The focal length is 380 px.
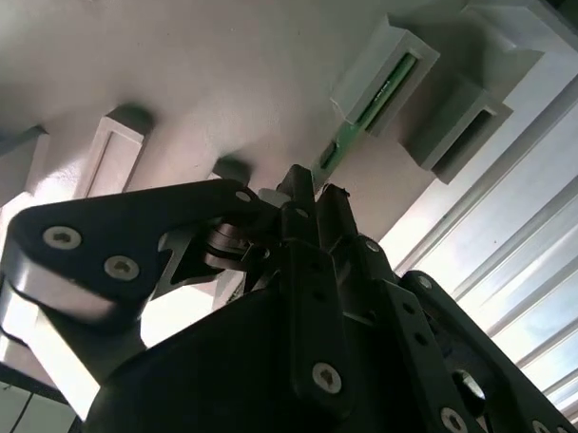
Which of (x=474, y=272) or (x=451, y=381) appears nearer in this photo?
(x=451, y=381)

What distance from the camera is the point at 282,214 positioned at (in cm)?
11.8

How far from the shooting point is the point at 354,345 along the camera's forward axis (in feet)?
0.283

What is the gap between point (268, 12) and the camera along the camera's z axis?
0.456ft

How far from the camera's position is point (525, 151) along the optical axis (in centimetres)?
17.4

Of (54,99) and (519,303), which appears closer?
(54,99)

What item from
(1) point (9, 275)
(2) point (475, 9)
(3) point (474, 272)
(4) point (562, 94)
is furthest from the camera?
(3) point (474, 272)

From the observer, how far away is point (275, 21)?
0.461ft

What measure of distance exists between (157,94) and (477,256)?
0.180 metres

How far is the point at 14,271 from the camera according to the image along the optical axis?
69 millimetres

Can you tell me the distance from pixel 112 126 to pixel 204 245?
7.5 centimetres

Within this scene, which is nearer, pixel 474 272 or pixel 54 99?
pixel 54 99

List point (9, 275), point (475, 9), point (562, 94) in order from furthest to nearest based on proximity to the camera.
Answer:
point (562, 94), point (475, 9), point (9, 275)

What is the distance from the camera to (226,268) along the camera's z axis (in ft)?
0.365

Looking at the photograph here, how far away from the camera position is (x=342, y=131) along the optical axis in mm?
153

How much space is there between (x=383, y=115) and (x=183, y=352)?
105 mm

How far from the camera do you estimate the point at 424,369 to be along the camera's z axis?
0.076 metres

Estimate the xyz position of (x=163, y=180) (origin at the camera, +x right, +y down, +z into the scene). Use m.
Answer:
(-0.057, -0.016, 0.172)

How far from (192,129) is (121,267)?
9.9 centimetres

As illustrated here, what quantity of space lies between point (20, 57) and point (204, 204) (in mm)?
111

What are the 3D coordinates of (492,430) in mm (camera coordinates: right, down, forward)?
(47, 50, 87)

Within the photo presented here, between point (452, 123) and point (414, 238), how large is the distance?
0.245 feet

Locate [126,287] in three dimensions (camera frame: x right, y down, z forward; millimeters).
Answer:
(-30, 13, 70)
